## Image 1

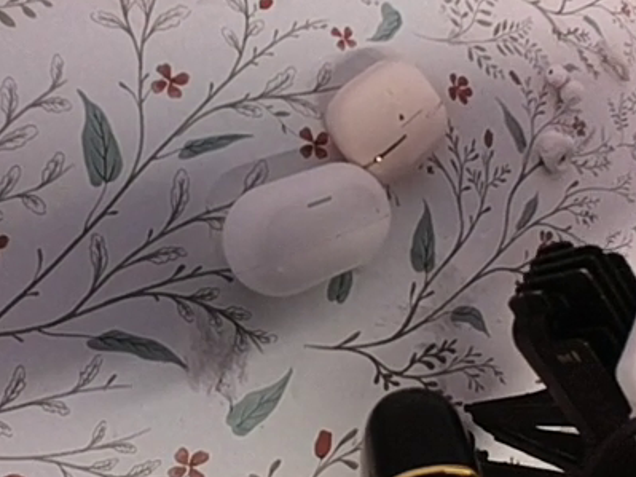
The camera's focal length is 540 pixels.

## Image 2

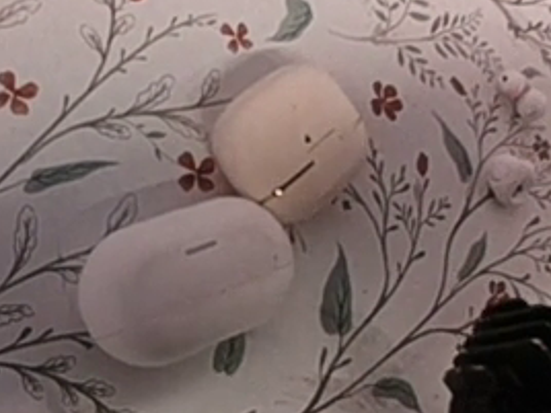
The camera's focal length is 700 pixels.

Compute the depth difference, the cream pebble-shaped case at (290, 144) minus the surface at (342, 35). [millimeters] -56 millimetres.
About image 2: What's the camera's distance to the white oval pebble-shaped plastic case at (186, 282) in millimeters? 185 millimetres.
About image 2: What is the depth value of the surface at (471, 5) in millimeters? 325 millimetres.
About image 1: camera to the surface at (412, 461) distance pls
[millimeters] 88 millimetres.
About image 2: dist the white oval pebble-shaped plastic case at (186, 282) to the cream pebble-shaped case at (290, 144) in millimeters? 57 millimetres.
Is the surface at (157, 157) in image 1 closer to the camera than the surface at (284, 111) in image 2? Yes.
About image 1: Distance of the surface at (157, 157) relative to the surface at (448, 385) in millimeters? 159 millimetres.
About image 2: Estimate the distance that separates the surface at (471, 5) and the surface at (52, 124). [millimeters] 217 millimetres.
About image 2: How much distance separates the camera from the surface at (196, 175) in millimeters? 222 millimetres.
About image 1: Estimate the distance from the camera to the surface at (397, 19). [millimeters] 248 millimetres.
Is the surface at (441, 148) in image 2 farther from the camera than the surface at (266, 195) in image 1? Yes.
